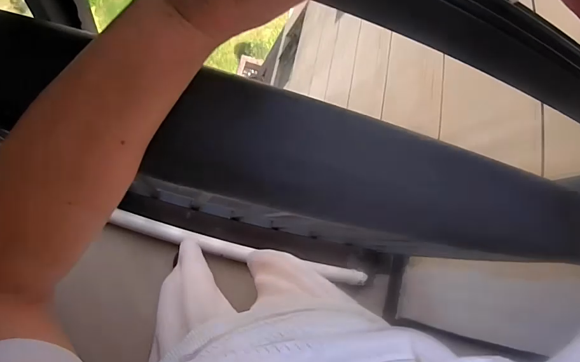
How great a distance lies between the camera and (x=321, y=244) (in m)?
1.265

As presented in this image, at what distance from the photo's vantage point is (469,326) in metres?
0.896

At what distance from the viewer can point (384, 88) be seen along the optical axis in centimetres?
213.1

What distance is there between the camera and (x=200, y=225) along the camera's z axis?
1130 mm

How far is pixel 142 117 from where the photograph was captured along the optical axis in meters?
0.179

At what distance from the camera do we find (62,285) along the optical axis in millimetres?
983

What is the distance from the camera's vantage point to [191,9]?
16.6cm

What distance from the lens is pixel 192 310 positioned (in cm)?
52.8
